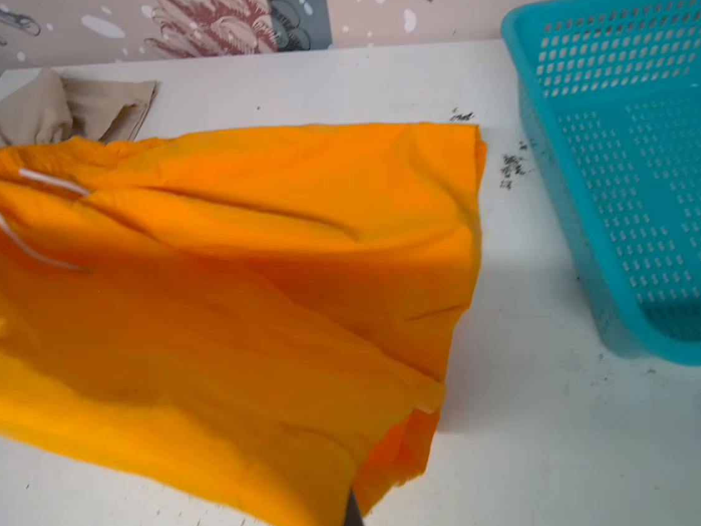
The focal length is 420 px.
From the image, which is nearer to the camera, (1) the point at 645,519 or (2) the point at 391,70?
(1) the point at 645,519

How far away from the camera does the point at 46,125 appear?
51.2cm

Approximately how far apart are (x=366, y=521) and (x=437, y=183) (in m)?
0.29

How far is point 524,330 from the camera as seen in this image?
0.38 meters

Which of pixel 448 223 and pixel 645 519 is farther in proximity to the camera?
pixel 448 223

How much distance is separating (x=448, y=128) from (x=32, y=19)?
682 millimetres

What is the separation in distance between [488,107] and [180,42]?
481mm

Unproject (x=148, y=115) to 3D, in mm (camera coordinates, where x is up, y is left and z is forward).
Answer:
(201, 294, 595)

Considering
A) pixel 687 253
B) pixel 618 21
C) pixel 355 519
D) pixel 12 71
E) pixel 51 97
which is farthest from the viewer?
pixel 12 71

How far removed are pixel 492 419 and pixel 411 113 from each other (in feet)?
1.14

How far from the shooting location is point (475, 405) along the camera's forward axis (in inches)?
14.10

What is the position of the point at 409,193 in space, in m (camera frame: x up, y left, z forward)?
(0.064, -0.057, 0.420)

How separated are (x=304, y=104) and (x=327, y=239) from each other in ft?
0.81

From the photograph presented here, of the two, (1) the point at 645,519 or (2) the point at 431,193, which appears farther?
(2) the point at 431,193

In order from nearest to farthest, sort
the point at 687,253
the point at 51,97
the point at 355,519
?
the point at 355,519, the point at 687,253, the point at 51,97

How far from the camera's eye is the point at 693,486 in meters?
0.32

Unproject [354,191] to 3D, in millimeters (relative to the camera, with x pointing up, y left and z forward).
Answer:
(68, -3, 428)

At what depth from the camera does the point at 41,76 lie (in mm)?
563

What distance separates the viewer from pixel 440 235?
0.40m

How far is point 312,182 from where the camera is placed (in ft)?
1.43

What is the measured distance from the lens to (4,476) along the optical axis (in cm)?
37.2

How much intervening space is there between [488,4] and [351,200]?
347 millimetres

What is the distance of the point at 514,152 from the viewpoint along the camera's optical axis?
48.1 cm
